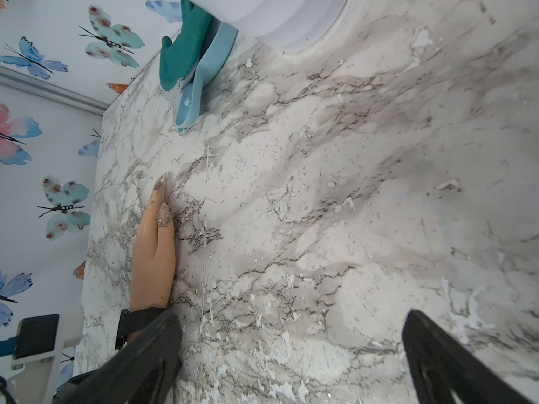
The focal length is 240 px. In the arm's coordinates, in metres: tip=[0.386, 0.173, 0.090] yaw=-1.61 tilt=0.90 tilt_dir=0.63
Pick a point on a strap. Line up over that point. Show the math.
Strap: at (133, 320)
Spot straight below the gripper: (363, 293)
Gap right in the picture ≈ -0.251 m
Gap up in the picture ≈ -0.050 m
Picture right, in the arm's axes = (cos(yaw), sin(yaw)) = (cos(-1.61), sin(-1.61)) = (-0.039, -0.999)
Picture up, in the arm's axes = (-sin(yaw), cos(yaw)) = (0.999, -0.039)
Move = gap right × picture right + gap up × picture up = -0.251 × (-0.039, -0.999) + (-0.050) × (0.999, -0.039) = (-0.040, 0.253) m
New position = tip + move = (0.386, 0.173) + (-0.040, 0.253) = (0.346, 0.426) m
Length of the move = √((-0.040)² + 0.253²) = 0.256 m
Lined up before the move (within 0.02 m)? 0.256 ≥ 0.02, so no
